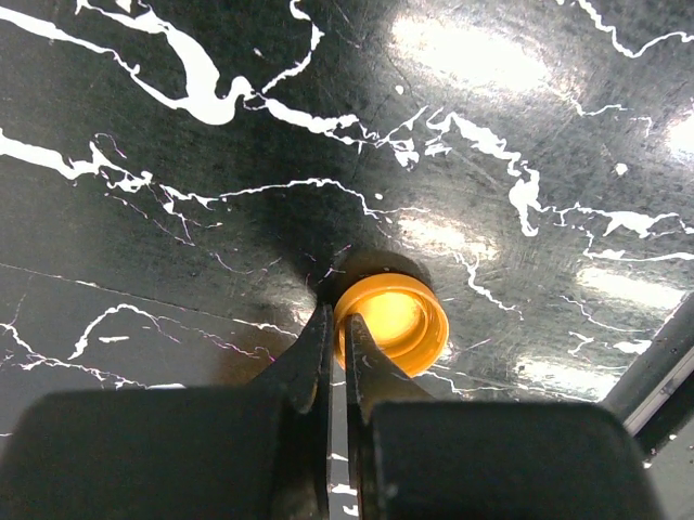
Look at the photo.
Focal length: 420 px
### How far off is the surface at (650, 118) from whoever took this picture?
12.3 centimeters

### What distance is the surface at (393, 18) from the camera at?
10.9 centimeters

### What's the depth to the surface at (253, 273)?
14.5 centimeters

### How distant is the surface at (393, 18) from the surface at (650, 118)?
8.1 centimeters

